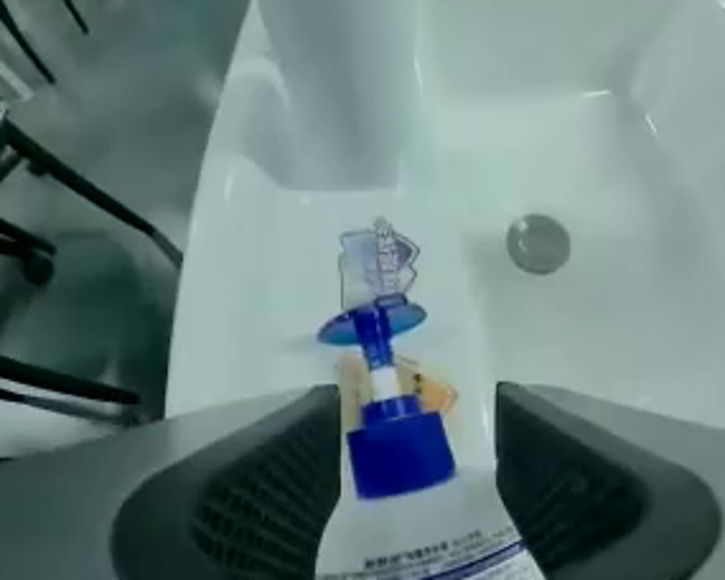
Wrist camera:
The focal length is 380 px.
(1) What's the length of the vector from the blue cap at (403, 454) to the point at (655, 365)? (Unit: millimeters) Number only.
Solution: 241
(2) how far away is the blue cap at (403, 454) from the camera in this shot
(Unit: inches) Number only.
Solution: 5.0
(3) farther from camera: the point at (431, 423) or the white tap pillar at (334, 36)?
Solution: point at (431, 423)
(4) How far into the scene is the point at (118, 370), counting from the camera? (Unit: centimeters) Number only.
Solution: 74.0
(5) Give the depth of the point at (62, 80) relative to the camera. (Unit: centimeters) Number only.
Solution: 110.7
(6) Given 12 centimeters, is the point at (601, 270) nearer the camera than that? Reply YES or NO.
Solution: NO
